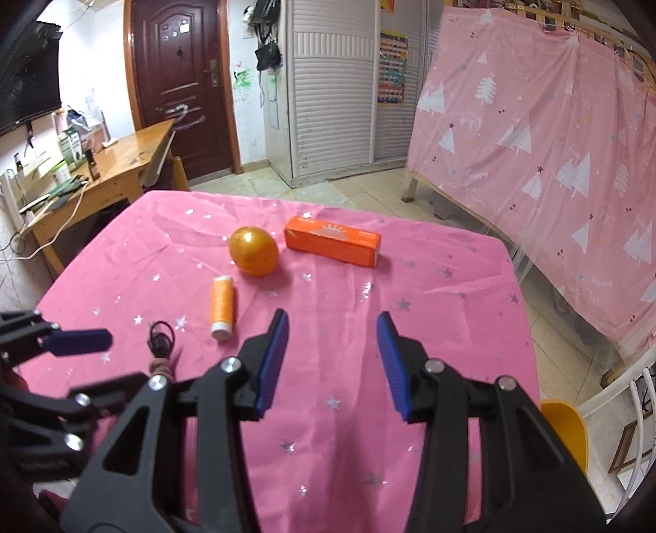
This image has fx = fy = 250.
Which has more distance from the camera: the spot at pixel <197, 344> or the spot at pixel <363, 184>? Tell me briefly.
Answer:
I'd go with the spot at pixel <363, 184>.
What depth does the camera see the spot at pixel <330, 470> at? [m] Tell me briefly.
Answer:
It's roughly 0.11 meters from the lens.
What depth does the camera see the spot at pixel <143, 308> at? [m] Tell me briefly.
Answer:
It's 0.19 meters away.
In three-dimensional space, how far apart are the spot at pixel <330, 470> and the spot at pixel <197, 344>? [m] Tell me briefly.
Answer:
It's about 0.13 meters.
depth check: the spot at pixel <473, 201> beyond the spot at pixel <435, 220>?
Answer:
No
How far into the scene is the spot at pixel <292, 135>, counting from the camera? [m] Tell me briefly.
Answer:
It's 1.64 meters away.
